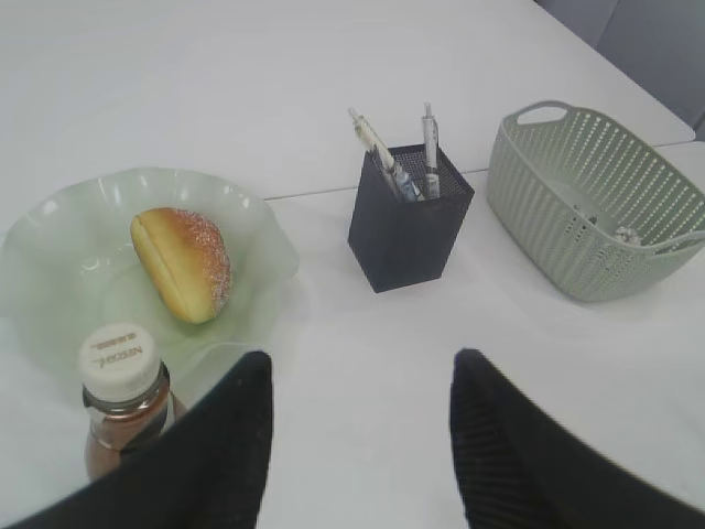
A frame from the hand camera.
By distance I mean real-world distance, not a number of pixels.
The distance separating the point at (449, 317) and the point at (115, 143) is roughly 39.9 centimetres.
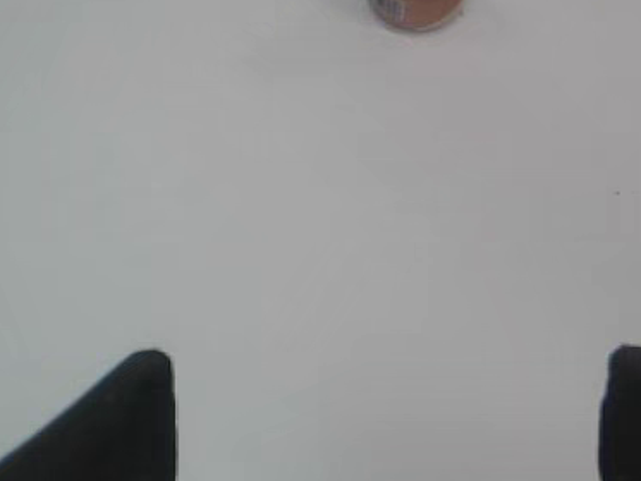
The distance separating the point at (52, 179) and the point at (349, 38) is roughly 18.1 centimetres.
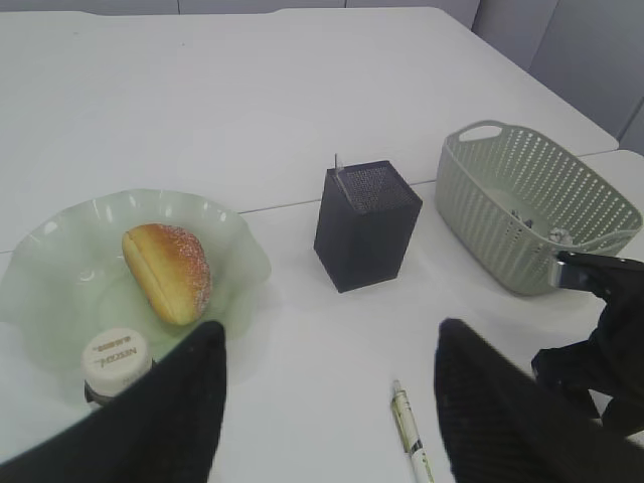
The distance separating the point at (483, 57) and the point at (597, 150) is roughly 33.4 centimetres.
